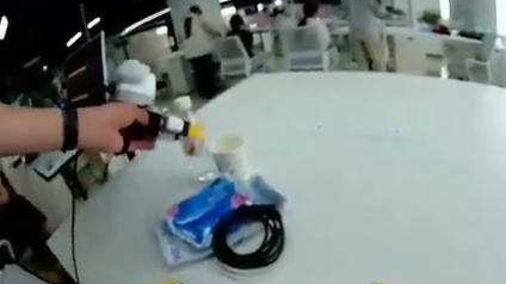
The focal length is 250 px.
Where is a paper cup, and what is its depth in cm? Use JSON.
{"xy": [227, 149], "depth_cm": 48.7}
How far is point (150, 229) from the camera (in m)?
0.423
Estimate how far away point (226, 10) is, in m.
4.691
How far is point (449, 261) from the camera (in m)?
0.263
